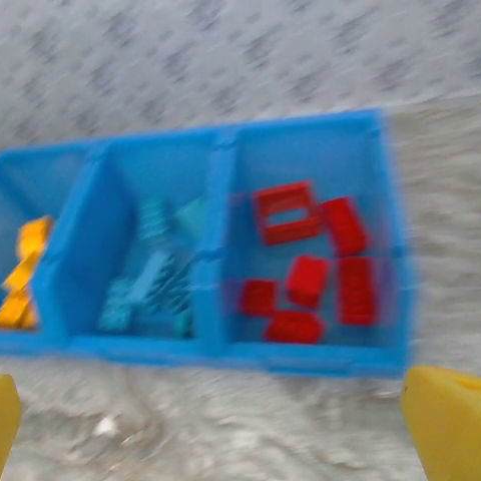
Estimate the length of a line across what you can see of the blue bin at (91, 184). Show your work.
Real span ≈ 24.6 cm
Opposite edges: (164, 132), (164, 364)
Span in the image = 364 - 132 = 232 px
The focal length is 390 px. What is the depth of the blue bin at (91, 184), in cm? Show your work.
Depth = focal length × real span / span in the image = 390 × 24.6 / 232 = 41.4 cm
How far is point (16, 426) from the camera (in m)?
0.095
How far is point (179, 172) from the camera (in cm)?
46.9
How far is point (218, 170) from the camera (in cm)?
38.0
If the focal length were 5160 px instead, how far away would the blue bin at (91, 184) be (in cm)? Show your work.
Depth = focal length × real span / span in the image = 5160 × 24.6 / 232 = 547.1 cm
